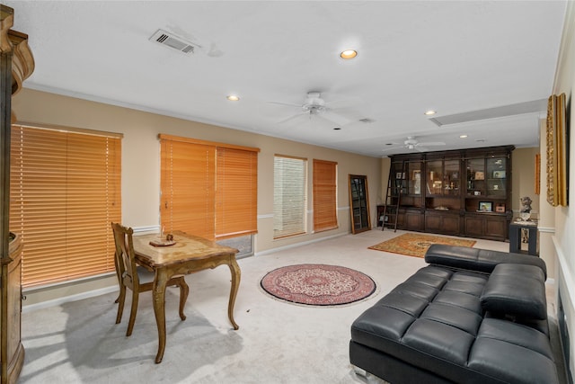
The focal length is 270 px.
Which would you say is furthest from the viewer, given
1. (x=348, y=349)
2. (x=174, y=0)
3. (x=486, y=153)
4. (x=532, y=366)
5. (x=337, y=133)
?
(x=486, y=153)

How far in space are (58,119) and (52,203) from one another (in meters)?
0.93

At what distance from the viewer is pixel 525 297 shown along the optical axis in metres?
1.72

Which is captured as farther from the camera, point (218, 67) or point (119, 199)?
point (119, 199)

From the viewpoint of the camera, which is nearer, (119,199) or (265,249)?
(119,199)

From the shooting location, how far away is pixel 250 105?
351 centimetres

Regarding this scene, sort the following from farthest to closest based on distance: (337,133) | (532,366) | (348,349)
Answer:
1. (337,133)
2. (348,349)
3. (532,366)

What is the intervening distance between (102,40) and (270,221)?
12.8 feet

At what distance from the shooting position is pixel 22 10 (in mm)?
1657

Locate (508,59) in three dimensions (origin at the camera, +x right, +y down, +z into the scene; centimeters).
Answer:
(181, -109, 224)

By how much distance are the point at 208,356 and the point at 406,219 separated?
24.1 ft

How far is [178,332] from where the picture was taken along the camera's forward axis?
242 cm

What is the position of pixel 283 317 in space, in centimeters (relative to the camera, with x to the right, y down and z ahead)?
(-4, 126, 271)

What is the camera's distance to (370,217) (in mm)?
8320

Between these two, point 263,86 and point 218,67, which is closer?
point 218,67

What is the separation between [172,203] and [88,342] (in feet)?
6.40

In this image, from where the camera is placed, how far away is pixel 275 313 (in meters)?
2.81

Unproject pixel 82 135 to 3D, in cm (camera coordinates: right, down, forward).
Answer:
(-237, -65, 314)

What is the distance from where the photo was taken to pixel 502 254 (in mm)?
2836

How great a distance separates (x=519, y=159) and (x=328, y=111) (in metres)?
6.05

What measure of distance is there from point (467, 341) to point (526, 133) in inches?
211

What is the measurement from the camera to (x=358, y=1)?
5.08ft

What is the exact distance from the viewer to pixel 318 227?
21.2ft
